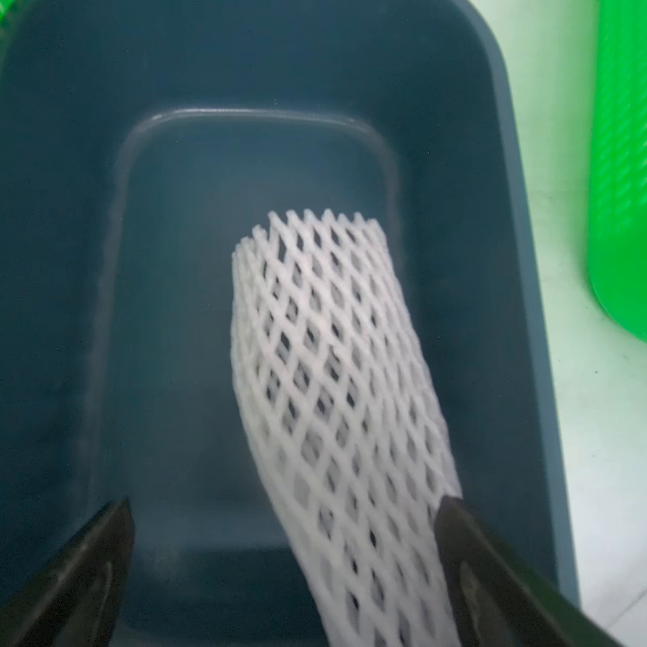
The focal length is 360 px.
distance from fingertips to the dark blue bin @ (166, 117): 16.7 centimetres
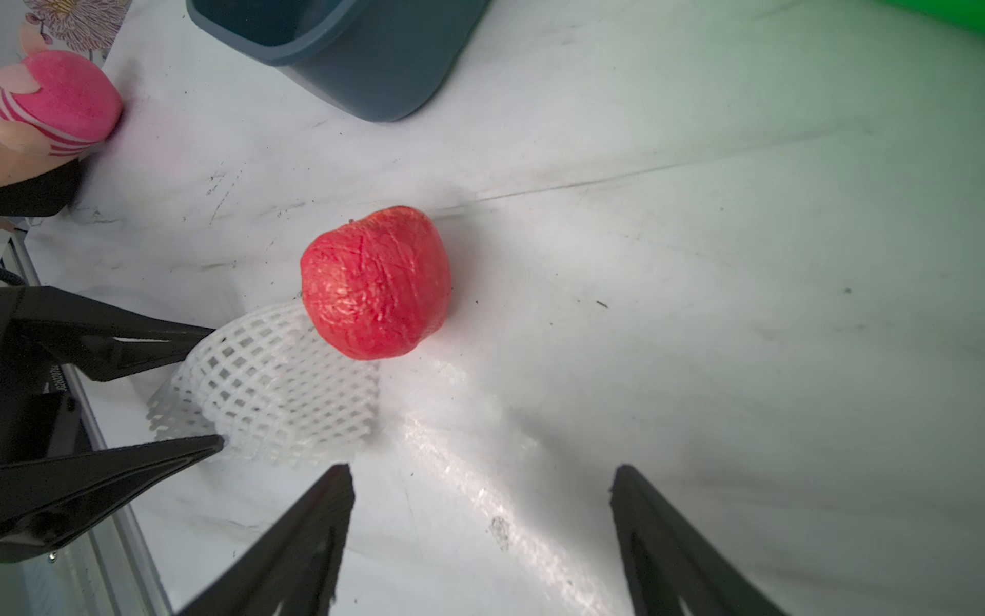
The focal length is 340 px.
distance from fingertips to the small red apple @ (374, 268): 7.3 centimetres
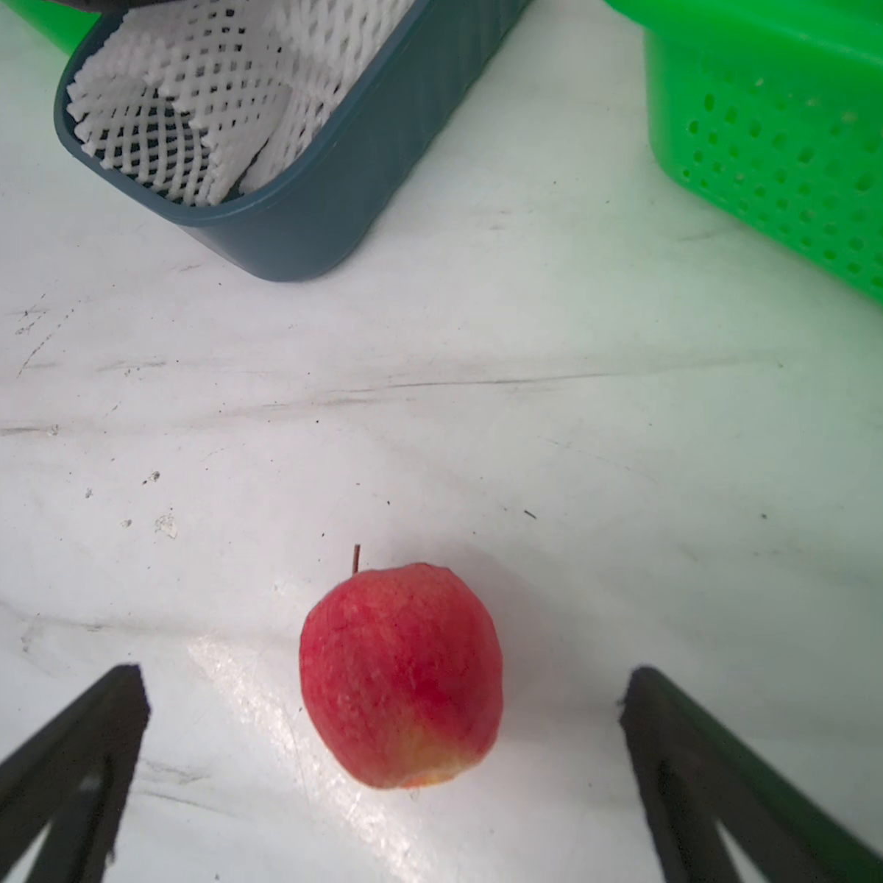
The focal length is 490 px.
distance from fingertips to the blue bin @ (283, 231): 15.9 centimetres
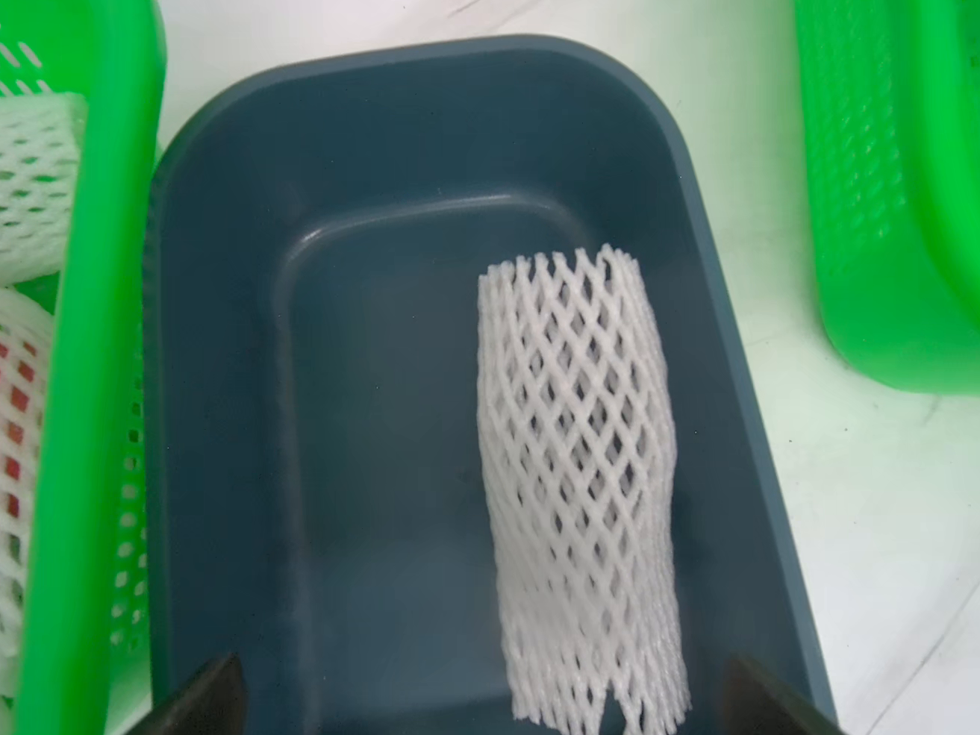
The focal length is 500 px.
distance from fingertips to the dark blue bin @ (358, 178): 16.9 centimetres
